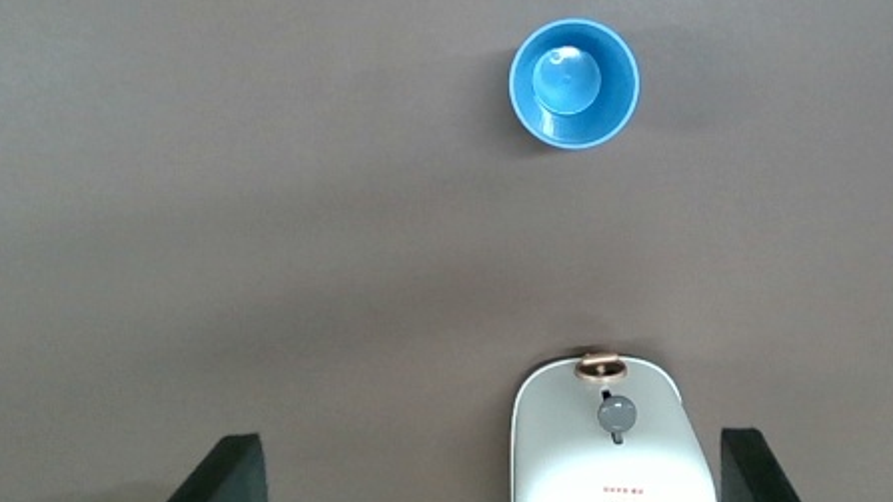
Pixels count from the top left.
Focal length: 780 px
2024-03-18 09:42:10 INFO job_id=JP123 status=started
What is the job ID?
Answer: The job ID is JP123.
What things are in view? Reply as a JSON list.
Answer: ["blue cup", "white appliance with a grey knob", "dark gripper fingers", "grey-brown surface"]
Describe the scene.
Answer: A camera looks down on a plain grey-brown surface with a blue cup near the top. A white appliance with a grey round knob and a copper-coloured fitting is at the bottom, partly out of frame. Two dark gripper fingers show at the bottom edge.
Camera view: the toaster at (614,493) left or right of the gripper? Tell me briefly.
Answer: The toaster at (614,493)? right.
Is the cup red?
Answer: No, it's blue.
